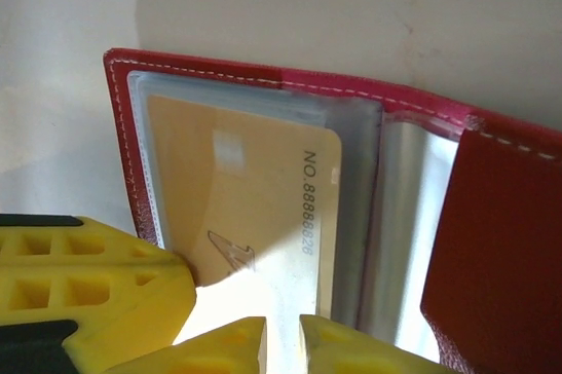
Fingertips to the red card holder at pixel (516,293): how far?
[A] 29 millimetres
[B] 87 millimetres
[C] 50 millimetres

C

